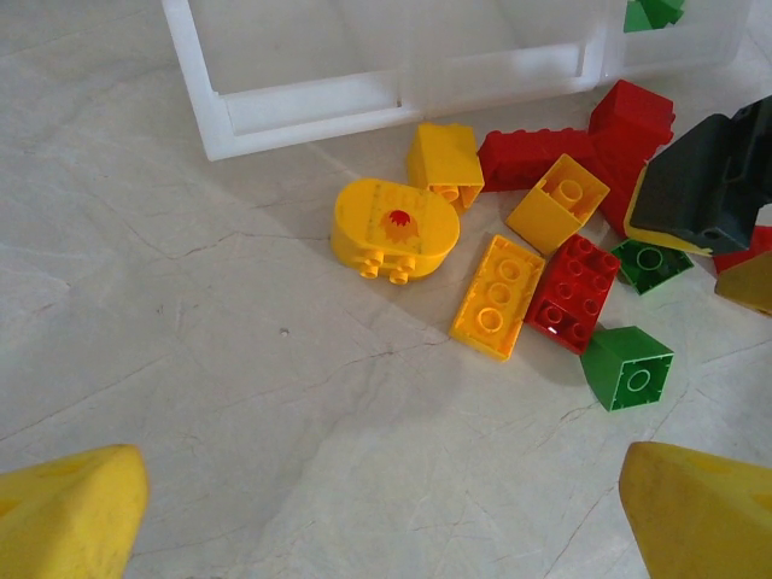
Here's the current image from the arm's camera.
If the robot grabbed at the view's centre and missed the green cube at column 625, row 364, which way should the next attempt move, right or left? Right.
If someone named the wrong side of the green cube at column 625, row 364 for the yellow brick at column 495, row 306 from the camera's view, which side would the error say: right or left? Right.
